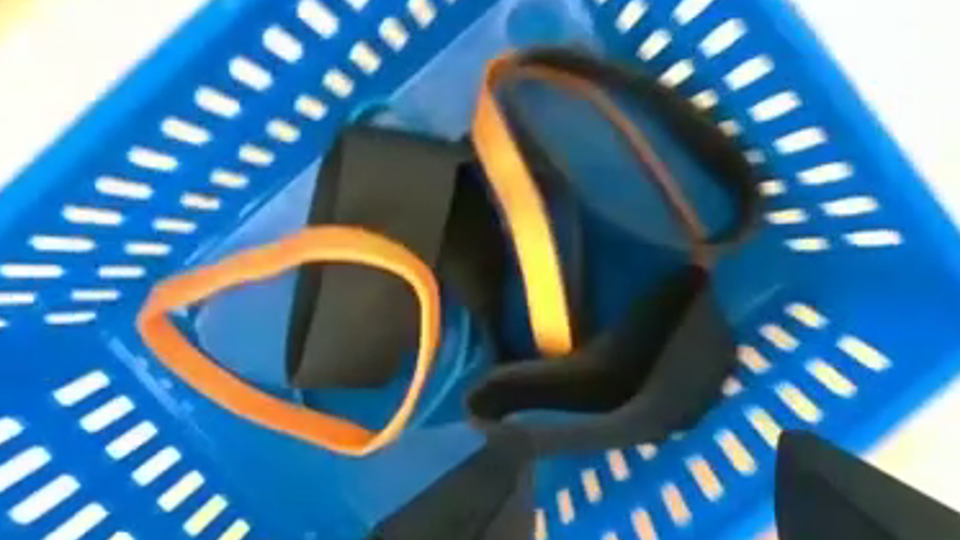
Q: Q: in the tool frame, how should the end effector translate to align with the blue basket at (124,513)? Answer in a sentence.
A: That's 9.5cm left and 3.1cm down.
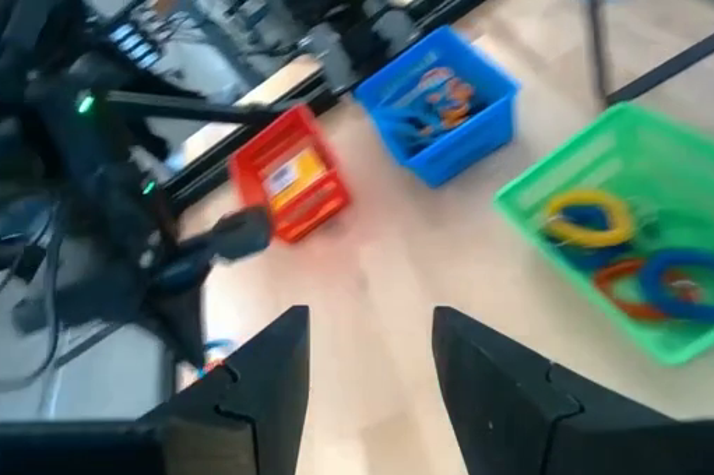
Q: Q: in the tool frame, how should the end effector translate to align with the blue basket at (443,49)? Answer in a sentence.
A: That's 10.3cm right and 8.5cm up.
